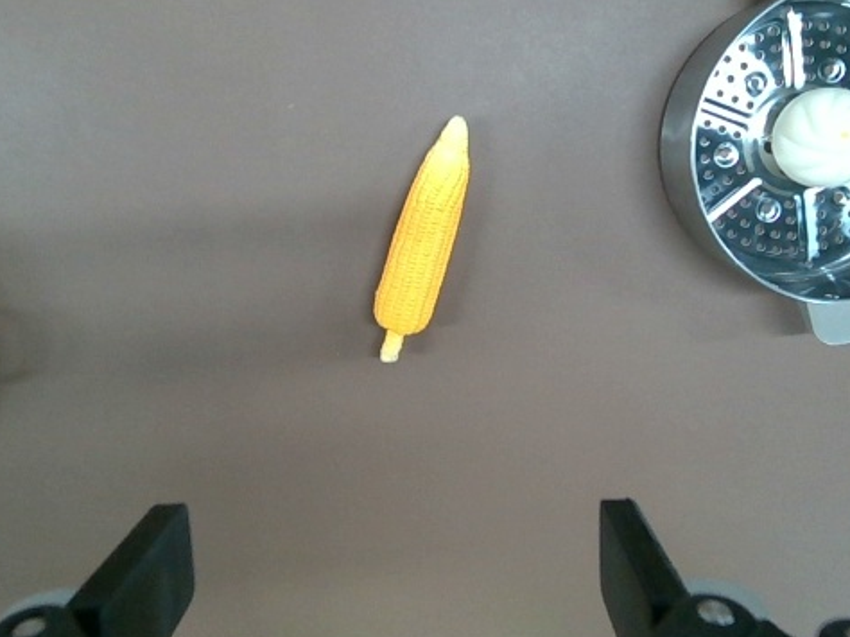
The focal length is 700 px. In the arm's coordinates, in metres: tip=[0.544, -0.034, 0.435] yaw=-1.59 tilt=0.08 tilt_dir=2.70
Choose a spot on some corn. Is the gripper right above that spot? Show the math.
Corn: at (413, 270)
Going straight down, the gripper lands at: (440, 241)
Error right in the image ~ -0.023 m
Error up in the image ~ -0.021 m
Image right, in the arm's axes = (cos(yaw), sin(yaw)) = (cos(-1.59), sin(-1.59)) = (-0.019, -1.000)
Image up, in the arm's axes = (-sin(yaw), cos(yaw)) = (1.000, -0.019)
Move = error right * image right + error up * image up = -0.023 * (-0.019, -1.000) + (-0.021) * (1.000, -0.019) = (-0.021, 0.023) m
Target = tip + move = (0.544, -0.034) + (-0.021, 0.023) = (0.523, -0.011) m
Length of the move = sqrt((-0.021)**2 + 0.023**2) = 0.031 m
Lined up (within 0.02 m)? 0.031 >= 0.02, so no
